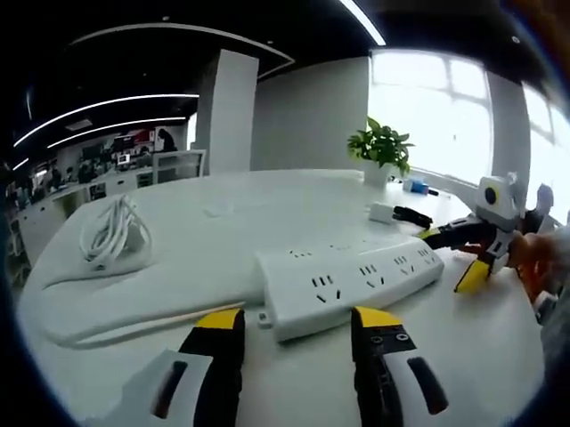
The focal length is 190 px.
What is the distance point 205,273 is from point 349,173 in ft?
4.603

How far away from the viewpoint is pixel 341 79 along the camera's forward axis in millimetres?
2065

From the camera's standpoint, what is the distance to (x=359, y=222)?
1.138ft

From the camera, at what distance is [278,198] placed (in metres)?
0.464

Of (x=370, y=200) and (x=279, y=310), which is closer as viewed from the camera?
(x=279, y=310)

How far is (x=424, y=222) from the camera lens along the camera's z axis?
34.3 centimetres

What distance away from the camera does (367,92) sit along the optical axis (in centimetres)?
193.1

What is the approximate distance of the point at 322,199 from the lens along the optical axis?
0.490 metres

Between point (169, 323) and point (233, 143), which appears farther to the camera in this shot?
point (233, 143)

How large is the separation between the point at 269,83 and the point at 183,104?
2.655m

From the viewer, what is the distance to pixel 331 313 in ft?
0.394

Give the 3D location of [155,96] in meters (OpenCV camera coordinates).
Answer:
(-3.409, -3.162, 2.863)

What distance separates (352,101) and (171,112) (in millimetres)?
4797

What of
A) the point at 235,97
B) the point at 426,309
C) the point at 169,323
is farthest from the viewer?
the point at 235,97

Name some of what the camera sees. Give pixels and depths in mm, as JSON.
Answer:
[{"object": "table", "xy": [214, 231], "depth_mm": 267}, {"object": "power strip", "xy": [347, 283], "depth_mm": 139}]

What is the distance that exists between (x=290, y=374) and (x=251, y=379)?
0.024 meters

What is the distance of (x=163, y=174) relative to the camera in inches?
44.45

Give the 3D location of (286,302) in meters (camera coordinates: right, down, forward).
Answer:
(-0.005, 0.053, 0.120)
